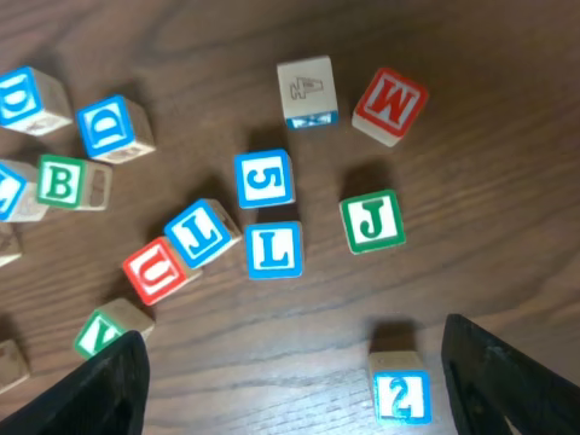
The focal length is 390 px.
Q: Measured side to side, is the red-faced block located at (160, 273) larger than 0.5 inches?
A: yes
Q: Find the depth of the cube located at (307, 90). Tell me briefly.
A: About 8.5 inches.
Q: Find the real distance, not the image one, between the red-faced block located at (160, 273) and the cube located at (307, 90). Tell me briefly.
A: Approximately 5.3 inches.
